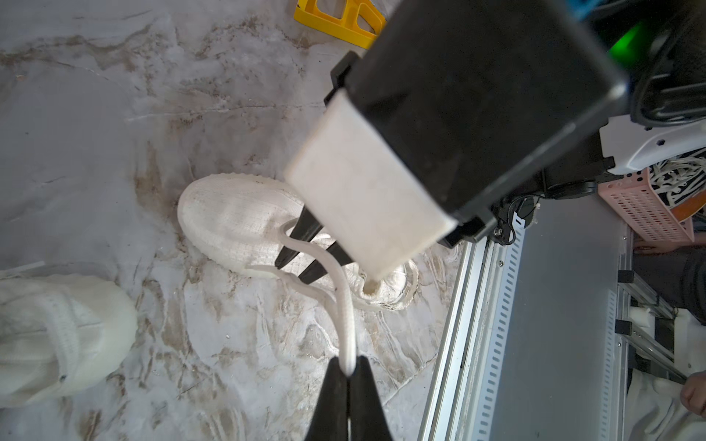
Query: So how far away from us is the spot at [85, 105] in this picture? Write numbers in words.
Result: twenty-one centimetres
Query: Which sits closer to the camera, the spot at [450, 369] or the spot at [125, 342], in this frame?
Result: the spot at [125, 342]
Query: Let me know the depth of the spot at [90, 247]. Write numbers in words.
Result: twenty centimetres
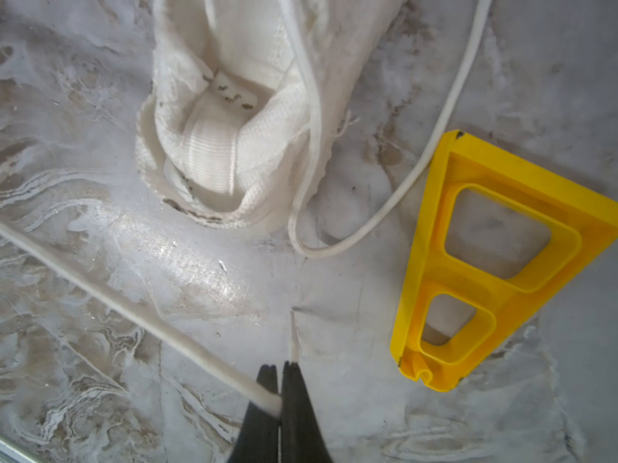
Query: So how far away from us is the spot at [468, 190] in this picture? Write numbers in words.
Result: sixteen centimetres
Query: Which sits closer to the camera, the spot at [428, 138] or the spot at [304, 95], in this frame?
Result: the spot at [304, 95]
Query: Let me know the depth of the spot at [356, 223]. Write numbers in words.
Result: sixteen centimetres
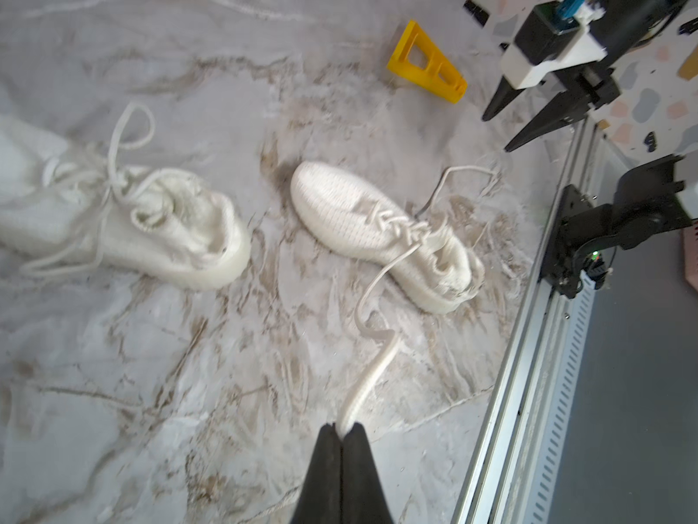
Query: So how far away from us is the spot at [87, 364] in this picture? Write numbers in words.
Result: twenty-three centimetres
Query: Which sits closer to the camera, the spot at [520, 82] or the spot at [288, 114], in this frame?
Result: the spot at [520, 82]
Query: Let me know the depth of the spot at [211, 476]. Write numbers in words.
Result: twenty-four centimetres
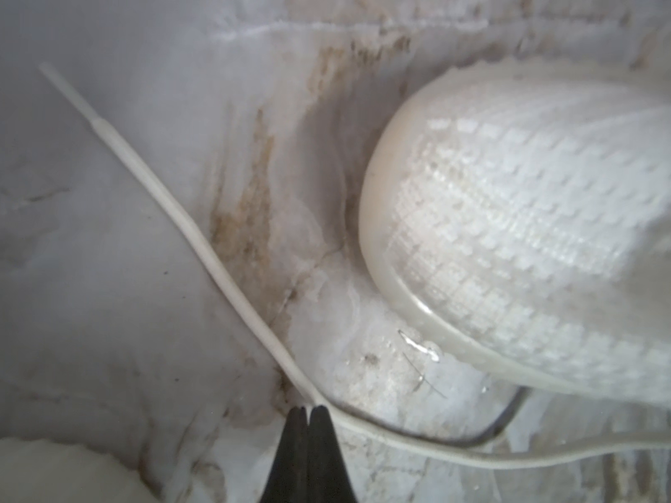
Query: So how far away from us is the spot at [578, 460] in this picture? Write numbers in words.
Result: thirteen centimetres
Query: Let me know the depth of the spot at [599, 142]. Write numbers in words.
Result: seven centimetres
